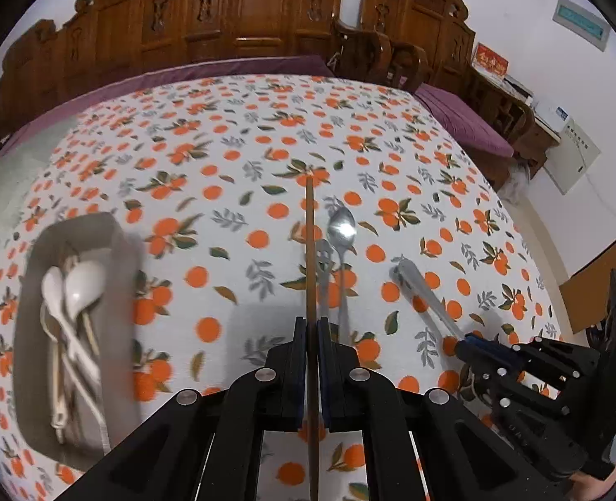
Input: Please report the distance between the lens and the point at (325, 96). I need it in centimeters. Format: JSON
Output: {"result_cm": 44.0}
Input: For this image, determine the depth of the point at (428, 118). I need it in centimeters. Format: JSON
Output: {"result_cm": 48.1}
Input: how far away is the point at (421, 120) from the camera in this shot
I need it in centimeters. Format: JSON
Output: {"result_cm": 46.5}
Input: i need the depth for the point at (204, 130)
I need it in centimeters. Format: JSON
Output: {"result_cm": 32.8}
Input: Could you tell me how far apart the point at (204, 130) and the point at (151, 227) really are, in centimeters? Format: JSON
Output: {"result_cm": 18.3}
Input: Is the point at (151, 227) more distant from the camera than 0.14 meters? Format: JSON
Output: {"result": true}
